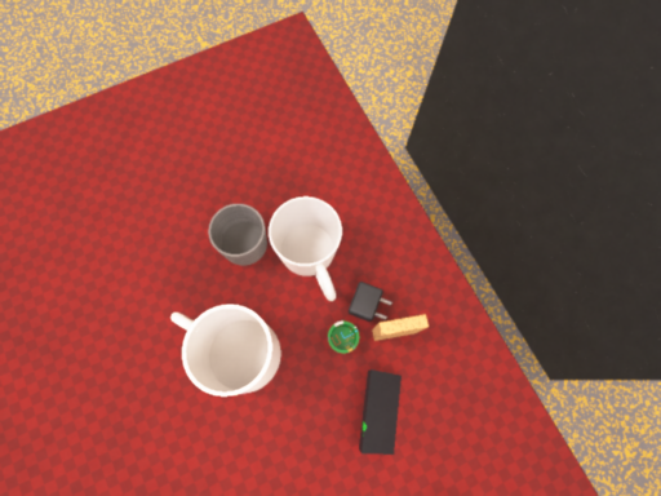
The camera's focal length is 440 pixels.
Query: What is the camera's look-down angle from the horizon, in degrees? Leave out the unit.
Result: 73
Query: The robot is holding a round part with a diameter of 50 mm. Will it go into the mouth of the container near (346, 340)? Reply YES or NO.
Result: NO
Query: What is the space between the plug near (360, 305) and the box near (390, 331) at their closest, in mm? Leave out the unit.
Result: 8
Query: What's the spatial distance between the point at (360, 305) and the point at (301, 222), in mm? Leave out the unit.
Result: 132
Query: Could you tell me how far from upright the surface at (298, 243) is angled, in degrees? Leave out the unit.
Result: 90
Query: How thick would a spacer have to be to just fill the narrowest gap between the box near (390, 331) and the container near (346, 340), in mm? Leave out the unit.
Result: 19
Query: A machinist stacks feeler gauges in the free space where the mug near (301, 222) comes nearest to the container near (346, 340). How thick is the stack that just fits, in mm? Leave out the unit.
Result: 28
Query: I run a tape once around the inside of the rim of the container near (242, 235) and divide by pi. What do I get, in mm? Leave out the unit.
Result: 61
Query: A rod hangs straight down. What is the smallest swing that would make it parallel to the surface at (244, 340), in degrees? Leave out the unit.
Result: 90
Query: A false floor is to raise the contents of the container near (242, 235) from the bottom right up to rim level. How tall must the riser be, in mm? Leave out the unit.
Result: 49
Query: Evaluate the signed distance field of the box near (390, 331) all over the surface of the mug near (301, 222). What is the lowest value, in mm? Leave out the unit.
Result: 56
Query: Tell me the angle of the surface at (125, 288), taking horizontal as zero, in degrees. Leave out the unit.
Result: 0
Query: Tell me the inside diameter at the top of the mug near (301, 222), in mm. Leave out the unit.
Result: 79
